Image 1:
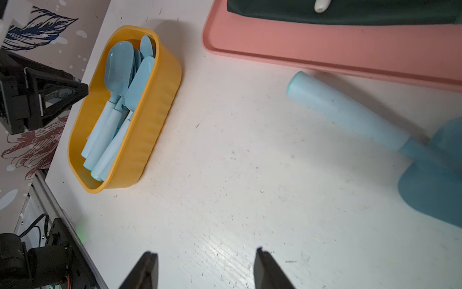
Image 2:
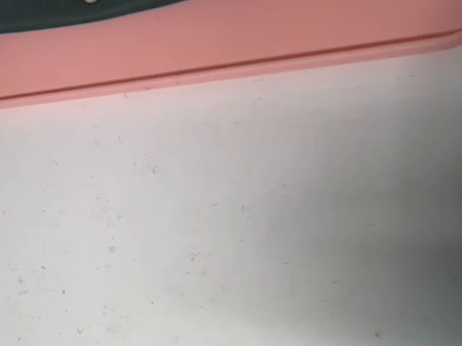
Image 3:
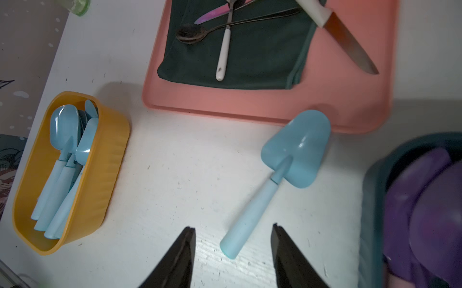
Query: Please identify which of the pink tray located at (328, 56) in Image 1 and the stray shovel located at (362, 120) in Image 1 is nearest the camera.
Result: the stray shovel
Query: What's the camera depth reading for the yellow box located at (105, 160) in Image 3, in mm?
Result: 275 mm
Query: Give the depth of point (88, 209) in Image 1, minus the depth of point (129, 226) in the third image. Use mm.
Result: 123 mm
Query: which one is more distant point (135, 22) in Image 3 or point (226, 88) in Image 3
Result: point (135, 22) in Image 3
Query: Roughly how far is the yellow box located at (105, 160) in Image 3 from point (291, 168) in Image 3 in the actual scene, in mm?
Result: 299 mm
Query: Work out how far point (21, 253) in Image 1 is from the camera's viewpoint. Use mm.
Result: 330 mm
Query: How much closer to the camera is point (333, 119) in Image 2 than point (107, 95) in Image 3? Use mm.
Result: 146 mm
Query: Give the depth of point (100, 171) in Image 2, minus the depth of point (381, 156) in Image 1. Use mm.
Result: 43 mm
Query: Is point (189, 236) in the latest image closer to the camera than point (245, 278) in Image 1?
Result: yes
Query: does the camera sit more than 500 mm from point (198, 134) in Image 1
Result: no
